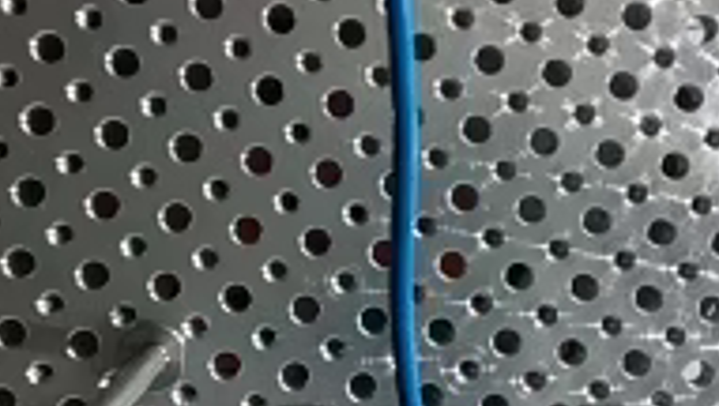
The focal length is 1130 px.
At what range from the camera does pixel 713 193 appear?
1.071 ft

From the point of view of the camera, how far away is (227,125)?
32.9 cm

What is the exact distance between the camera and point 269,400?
0.33 metres

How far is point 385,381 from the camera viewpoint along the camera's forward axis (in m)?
0.33

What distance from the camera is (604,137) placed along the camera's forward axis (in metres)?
0.33

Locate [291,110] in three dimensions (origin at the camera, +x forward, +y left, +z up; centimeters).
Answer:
(32.4, 1.9, 2.6)

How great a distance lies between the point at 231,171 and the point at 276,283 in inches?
1.35

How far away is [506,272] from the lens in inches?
12.89

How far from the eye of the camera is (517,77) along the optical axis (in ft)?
1.07

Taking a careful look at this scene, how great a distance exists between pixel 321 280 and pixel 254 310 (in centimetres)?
2.1

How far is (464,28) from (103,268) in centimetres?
12.5

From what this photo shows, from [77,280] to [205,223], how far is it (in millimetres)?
39

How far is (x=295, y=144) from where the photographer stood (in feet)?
1.06

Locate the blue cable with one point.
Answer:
[404,103]

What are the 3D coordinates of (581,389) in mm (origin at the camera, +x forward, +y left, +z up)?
(327, -65, -55)
